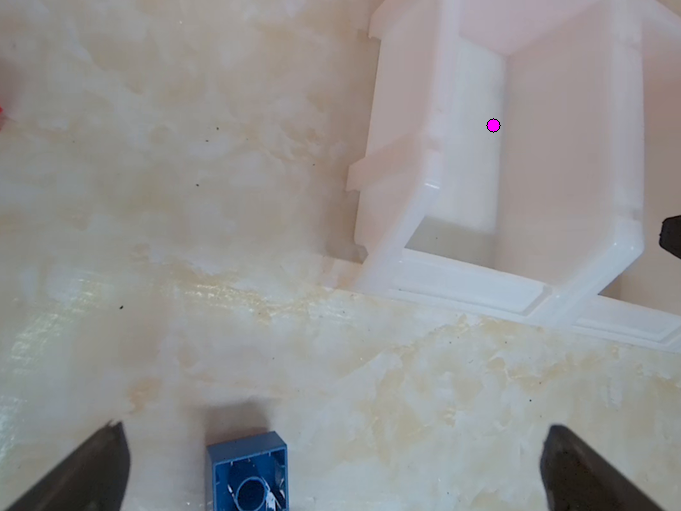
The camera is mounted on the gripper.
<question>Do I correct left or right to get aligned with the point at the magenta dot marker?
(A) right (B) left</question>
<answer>(A) right</answer>
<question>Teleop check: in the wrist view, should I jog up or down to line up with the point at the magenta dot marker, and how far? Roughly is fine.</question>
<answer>up by 1 mm</answer>
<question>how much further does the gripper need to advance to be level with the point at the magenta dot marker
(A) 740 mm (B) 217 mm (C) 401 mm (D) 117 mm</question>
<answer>(B) 217 mm</answer>
